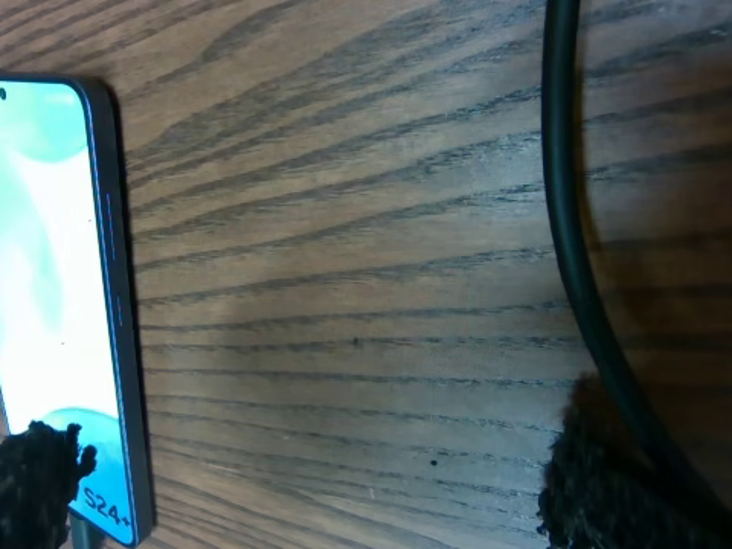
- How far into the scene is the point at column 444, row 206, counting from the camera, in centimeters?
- The camera is 9.8 cm from the point at column 444, row 206.
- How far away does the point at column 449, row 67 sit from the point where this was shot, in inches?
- It's 3.6 in away.
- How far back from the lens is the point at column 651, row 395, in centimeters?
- It's 9.3 cm away.
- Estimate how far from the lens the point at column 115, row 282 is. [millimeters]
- I'd say 133 mm.
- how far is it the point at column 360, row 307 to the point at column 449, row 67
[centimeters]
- That's roughly 5.2 cm.
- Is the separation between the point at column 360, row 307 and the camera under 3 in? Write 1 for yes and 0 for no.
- 0
